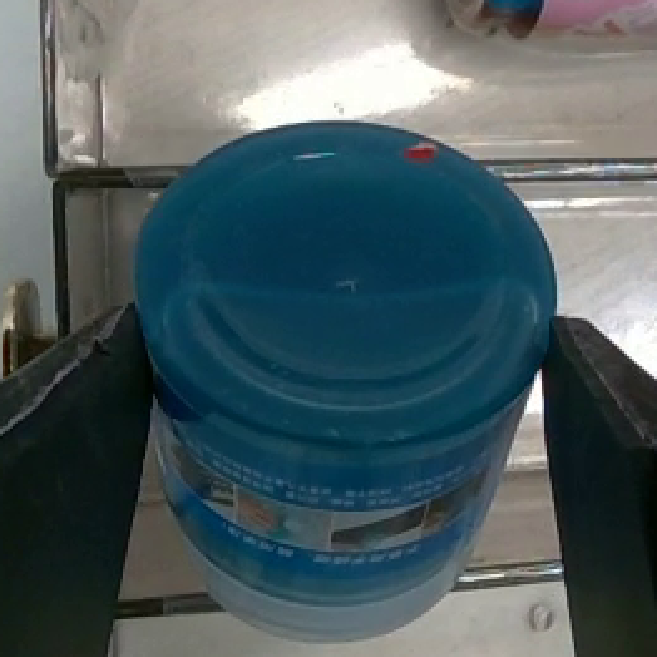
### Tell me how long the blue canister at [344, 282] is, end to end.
Best guess, 8.3 centimeters.

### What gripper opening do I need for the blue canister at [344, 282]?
About 5.3 centimeters across.

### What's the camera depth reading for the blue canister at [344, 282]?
It's roughly 13.8 centimeters from the lens.

